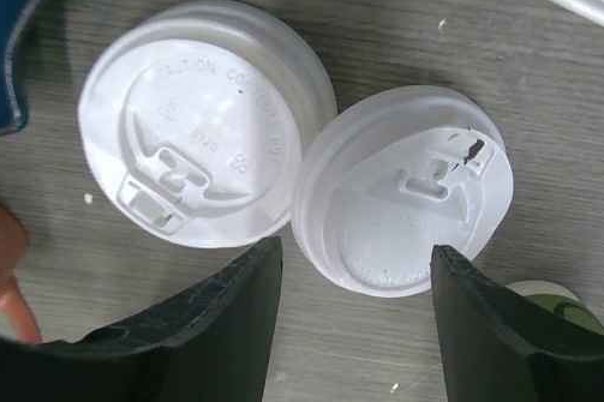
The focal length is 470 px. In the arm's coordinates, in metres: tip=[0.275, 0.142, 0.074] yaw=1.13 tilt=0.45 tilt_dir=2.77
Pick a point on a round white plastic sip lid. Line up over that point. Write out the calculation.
Round white plastic sip lid: at (405, 175)
Going straight down, the gripper lands at: (358, 218)
Offset right in the image ≈ 0.017 m
Offset up in the image ≈ 0.016 m
Image right, in the arm's axes = (cos(yaw), sin(yaw)) = (cos(1.13), sin(1.13)) = (0.427, 0.904)
Image up, in the arm's axes = (-sin(yaw), cos(yaw)) = (-0.904, 0.427)
Move = offset right * image right + offset up * image up = 0.017 * (0.427, 0.904) + 0.016 * (-0.904, 0.427) = (-0.007, 0.022) m
Goal = tip + move = (0.275, 0.142) + (-0.007, 0.022) = (0.268, 0.164) m
Length of the move = sqrt((-0.007)^2 + 0.022^2) = 0.023 m
Lined up to begin with (within 0.02 m)? 0.023 >= 0.02, so no
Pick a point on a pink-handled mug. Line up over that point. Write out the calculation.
Pink-handled mug: at (3, 237)
Going straight down, the gripper lands at: (358, 218)
Offset right in the image ≈ -0.158 m
Offset up in the image ≈ -0.023 m
Image right, in the arm's axes = (cos(yaw), sin(yaw)) = (cos(1.13), sin(1.13)) = (0.427, 0.904)
Image up, in the arm's axes = (-sin(yaw), cos(yaw)) = (-0.904, 0.427)
Move = offset right * image right + offset up * image up = -0.158 * (0.427, 0.904) + (-0.023) * (-0.904, 0.427) = (-0.047, -0.153) m
Goal = tip + move = (0.275, 0.142) + (-0.047, -0.153) = (0.228, -0.011) m
Length of the move = sqrt((-0.047)^2 + (-0.153)^2) = 0.160 m
Lined up to begin with (within 0.02 m)? 0.160 >= 0.02, so no
